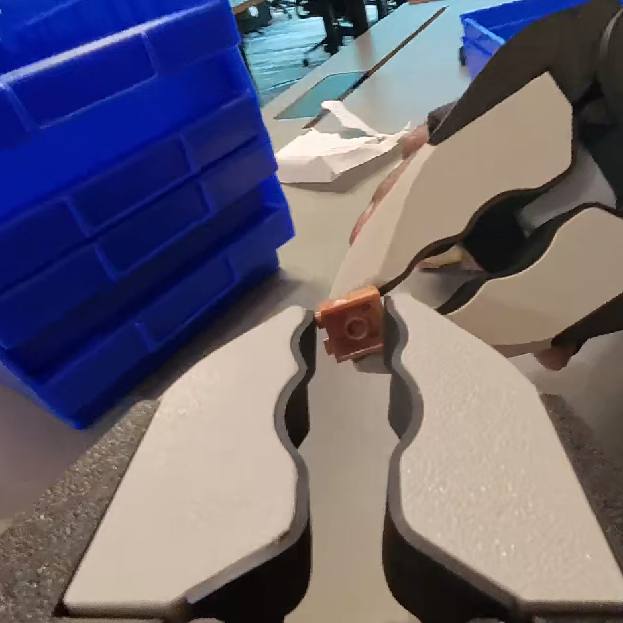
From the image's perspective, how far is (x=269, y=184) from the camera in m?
0.386

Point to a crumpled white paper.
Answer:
(332, 143)

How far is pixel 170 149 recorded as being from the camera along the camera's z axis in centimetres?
31.2

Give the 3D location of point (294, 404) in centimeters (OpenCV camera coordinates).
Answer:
(-0.3, 1.7, 9.8)

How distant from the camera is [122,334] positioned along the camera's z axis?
0.312m

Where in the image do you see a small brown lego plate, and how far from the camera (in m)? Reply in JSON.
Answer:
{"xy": [352, 324], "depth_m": 0.139}

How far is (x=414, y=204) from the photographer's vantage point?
14.7 centimetres

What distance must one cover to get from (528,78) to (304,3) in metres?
4.745

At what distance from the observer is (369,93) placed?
1.012m

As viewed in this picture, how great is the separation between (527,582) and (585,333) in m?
0.105

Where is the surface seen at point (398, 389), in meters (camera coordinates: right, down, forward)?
(0.017, 0.015, 0.099)

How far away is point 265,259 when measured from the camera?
40.5 centimetres

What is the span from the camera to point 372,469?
25.1 centimetres

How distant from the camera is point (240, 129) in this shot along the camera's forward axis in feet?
1.131
